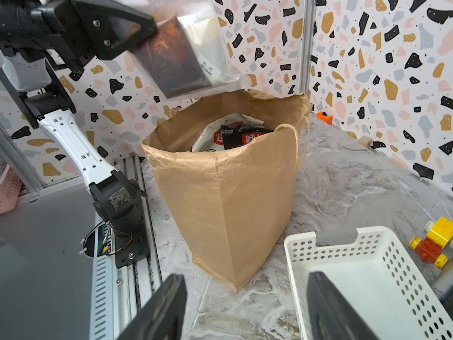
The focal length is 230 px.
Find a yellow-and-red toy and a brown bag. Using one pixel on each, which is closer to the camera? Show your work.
Yellow-and-red toy: pixel (442, 229), depth ≈ 44.7 cm
Brown bag: pixel (228, 191), depth ≈ 32.4 cm
Depths: 32.4 < 44.7
Closer: brown bag
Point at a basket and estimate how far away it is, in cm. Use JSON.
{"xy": [370, 268], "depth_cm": 45.5}
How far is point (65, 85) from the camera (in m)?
0.640
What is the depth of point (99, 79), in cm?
66.8
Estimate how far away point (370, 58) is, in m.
0.709
